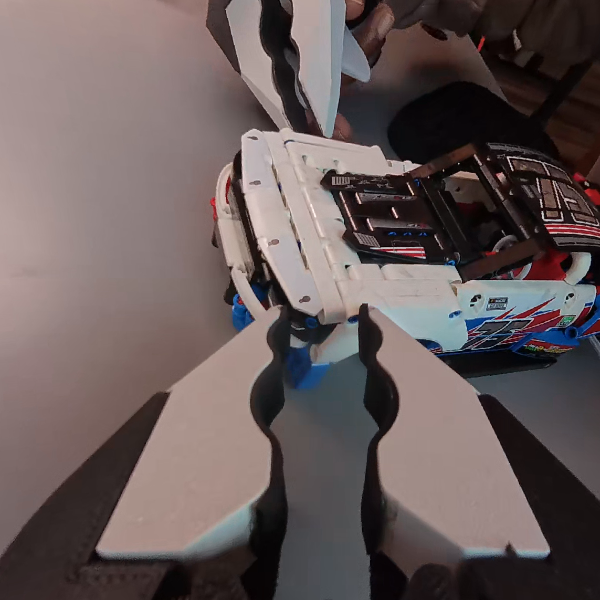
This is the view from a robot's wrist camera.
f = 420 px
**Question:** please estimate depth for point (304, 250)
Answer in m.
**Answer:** 0.16 metres

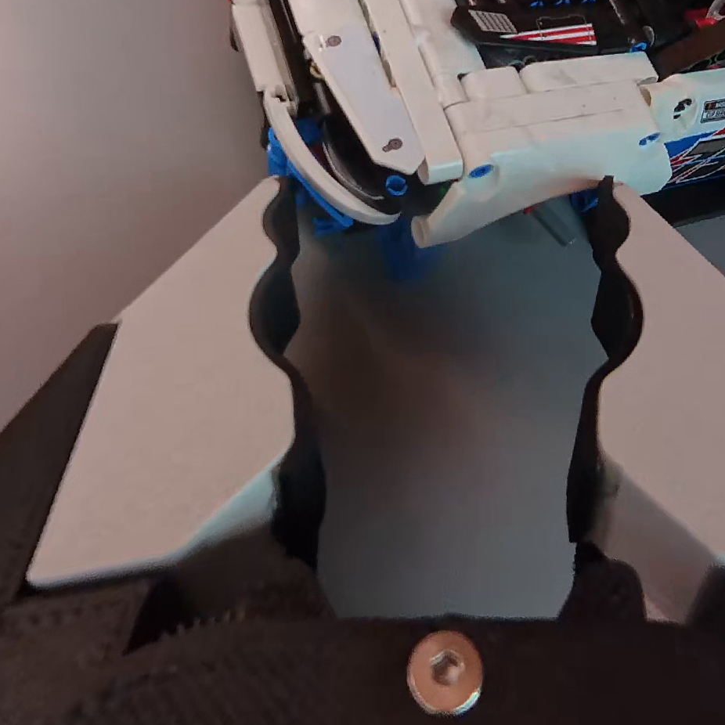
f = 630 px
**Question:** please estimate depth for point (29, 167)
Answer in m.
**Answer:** 0.16 metres

